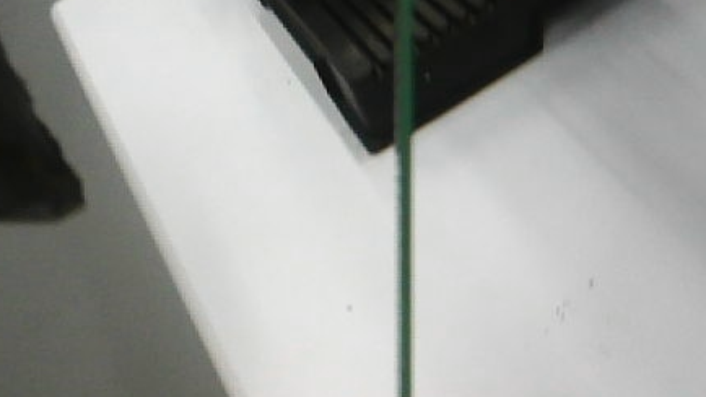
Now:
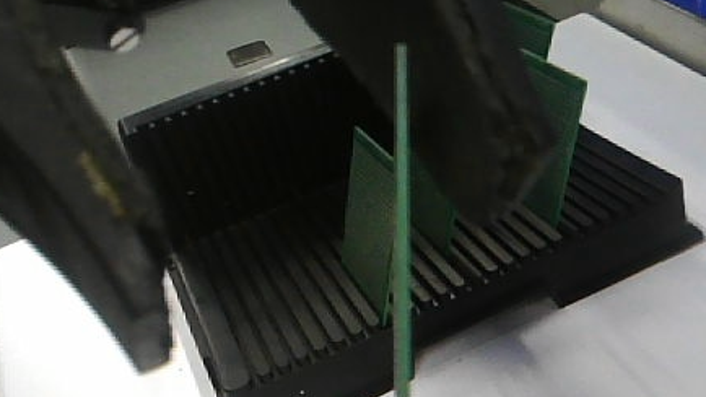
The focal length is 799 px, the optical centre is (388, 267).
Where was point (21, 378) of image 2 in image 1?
[126, 113]
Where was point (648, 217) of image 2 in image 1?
out of view
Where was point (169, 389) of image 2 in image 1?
[281, 102]
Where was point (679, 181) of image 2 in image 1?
out of view
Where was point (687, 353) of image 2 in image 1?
out of view
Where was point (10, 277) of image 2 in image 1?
[87, 20]
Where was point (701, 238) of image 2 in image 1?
out of view
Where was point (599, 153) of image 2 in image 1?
out of view
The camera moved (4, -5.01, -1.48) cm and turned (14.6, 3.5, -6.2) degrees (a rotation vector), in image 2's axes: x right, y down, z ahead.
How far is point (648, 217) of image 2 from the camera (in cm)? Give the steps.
In image 1: out of view, so can't triangulate
Estimated depth ≈ 41.8 cm
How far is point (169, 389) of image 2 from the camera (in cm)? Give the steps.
In image 1: (281, 102)
Lens distortion: small
With the camera's turn undone = (281, 102) rotated by (-14.6, -3.5, 6.2) degrees = (241, 294)
Parallax in y = 294 − 389 = -95 px
Pixels from centre = 294 − 267 = 27 px
Depth = (focal length × move down − pixels from centre × move ahead) ÷ parallax = (799 × (-5.01) − 27 × (-1.48)) ÷ (-95) = (-4002.99 − (-39.96)) ÷ (-95) = -3963.03 ÷ (-95) = 41.7 cm
